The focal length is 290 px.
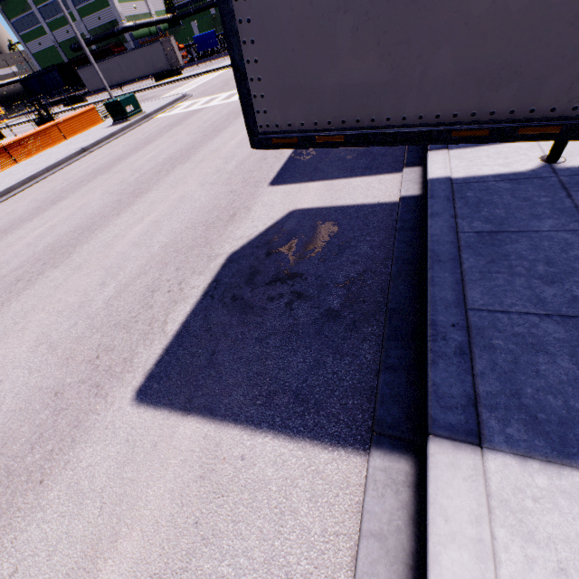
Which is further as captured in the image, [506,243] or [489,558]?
[506,243]

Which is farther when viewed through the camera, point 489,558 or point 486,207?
point 486,207

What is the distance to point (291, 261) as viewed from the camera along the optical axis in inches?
171

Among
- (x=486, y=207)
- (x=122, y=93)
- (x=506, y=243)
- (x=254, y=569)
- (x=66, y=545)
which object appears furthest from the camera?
(x=122, y=93)

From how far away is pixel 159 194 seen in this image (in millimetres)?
7742

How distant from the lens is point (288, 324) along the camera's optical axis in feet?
11.5

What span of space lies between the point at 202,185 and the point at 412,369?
22.5 feet

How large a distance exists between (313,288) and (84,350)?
10.8ft

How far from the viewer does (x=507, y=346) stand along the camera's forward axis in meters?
2.42

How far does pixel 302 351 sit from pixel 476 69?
2732 mm

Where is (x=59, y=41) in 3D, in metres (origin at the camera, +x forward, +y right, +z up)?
(51.91, -41.28, 44.53)

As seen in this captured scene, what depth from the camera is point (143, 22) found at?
159ft

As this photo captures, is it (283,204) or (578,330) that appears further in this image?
(283,204)

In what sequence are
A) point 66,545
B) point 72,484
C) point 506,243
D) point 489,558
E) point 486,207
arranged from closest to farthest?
1. point 489,558
2. point 66,545
3. point 72,484
4. point 506,243
5. point 486,207

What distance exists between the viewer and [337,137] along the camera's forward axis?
2.51m

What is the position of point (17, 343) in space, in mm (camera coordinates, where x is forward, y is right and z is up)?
(4504, -4229, -837)

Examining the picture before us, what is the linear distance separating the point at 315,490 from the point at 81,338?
12.7ft

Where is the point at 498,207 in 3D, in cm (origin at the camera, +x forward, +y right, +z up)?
(371, 268, 105)

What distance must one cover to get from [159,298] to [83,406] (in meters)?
1.69

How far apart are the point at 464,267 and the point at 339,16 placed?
2.53 m

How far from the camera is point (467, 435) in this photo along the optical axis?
2018 millimetres

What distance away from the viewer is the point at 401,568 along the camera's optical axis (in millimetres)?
1793

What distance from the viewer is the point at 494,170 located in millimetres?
4340
